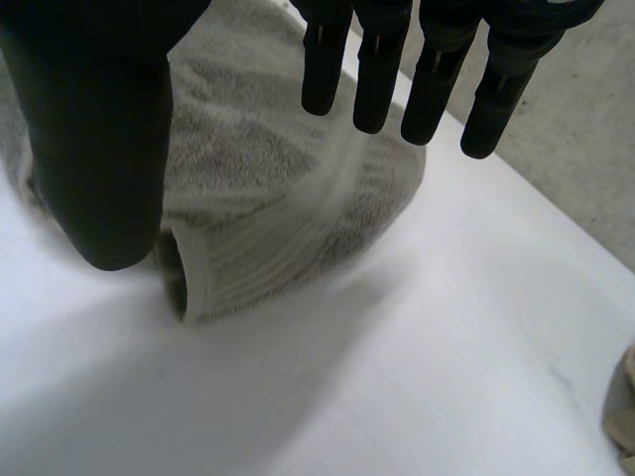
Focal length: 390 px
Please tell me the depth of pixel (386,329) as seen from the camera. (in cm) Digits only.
20.9
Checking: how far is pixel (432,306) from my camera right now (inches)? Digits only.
9.6
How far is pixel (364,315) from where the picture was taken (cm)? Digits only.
20.8
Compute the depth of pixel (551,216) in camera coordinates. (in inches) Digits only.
20.4
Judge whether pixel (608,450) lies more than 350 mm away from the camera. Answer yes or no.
No.
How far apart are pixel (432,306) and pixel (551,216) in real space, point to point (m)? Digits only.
0.373
